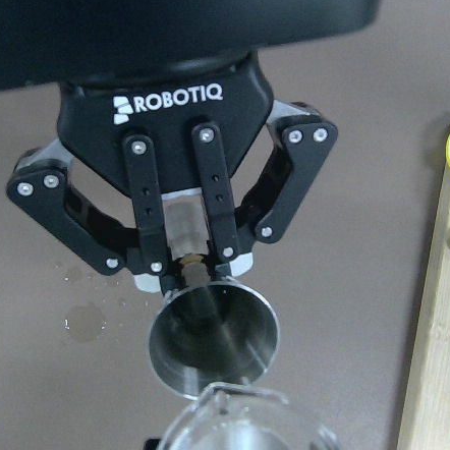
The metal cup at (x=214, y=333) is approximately 0.056 m in width.
